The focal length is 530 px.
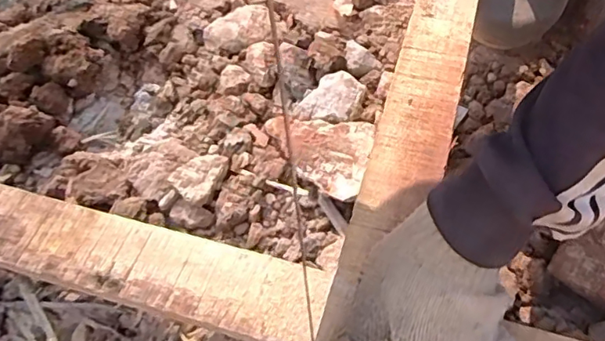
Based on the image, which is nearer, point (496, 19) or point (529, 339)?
point (529, 339)

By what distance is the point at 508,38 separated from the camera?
53.1cm

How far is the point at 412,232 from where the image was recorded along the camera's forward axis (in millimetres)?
309

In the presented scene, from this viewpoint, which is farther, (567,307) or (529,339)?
(567,307)

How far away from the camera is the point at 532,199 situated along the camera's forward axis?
0.260 meters

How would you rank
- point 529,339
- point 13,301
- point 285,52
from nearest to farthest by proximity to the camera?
point 529,339, point 13,301, point 285,52

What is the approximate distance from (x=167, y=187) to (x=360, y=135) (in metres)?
0.184

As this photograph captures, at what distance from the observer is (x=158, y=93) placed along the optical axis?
0.596 m

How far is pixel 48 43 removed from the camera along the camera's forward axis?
56.0 cm

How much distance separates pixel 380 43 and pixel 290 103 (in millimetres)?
121

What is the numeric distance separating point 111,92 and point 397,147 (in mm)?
364

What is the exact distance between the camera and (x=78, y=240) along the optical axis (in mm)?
430

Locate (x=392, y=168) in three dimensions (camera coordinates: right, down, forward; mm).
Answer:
(65, -3, 374)

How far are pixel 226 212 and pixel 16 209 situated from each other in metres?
0.157

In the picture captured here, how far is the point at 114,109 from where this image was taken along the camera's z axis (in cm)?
61.0

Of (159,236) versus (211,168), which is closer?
(159,236)

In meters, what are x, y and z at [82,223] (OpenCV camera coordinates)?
(-0.161, 0.037, 0.437)

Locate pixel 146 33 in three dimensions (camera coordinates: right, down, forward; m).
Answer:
(-0.169, -0.155, 0.608)

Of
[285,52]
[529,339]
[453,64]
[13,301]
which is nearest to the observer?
[529,339]

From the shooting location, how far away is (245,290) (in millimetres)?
390

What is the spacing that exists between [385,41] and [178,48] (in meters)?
0.228

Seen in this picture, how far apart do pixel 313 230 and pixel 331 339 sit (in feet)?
0.567

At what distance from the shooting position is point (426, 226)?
30.5cm
